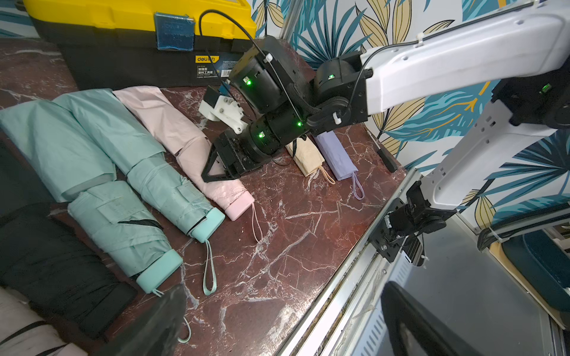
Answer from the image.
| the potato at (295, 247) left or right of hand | No potato visible |
